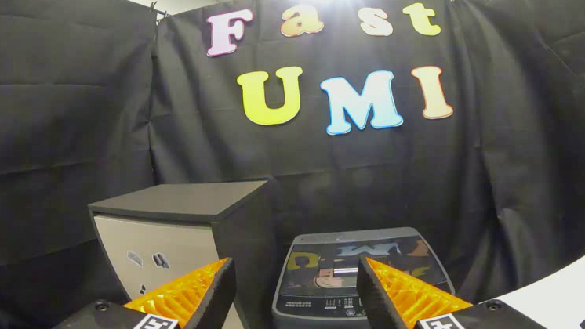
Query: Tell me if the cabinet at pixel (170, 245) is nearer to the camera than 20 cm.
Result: no
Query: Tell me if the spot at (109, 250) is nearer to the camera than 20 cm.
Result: no
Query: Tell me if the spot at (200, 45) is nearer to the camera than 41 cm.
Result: no
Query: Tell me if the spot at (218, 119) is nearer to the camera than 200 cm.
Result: yes
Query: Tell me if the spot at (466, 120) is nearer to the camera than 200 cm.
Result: yes
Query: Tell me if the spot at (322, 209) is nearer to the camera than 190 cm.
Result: yes
